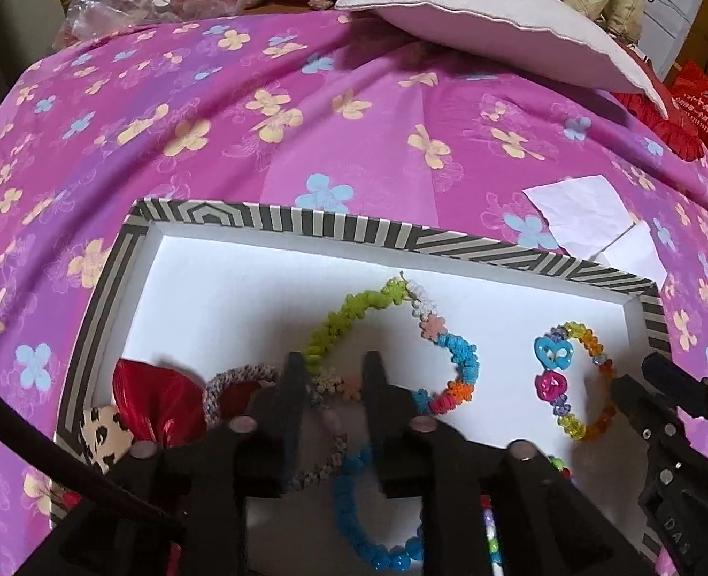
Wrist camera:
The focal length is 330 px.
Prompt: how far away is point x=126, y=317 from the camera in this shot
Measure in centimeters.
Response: 14.4

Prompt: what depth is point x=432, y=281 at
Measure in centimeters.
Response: 17.6

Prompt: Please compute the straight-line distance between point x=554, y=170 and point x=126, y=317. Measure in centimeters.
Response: 33.7

